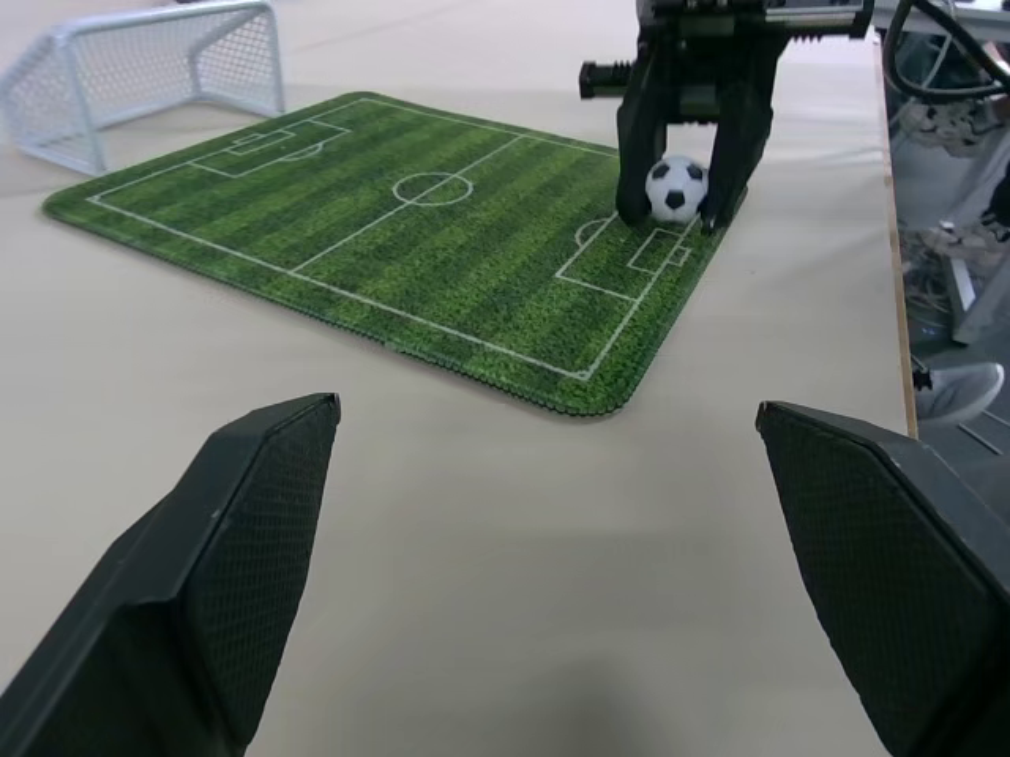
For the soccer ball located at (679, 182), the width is two centimetres.
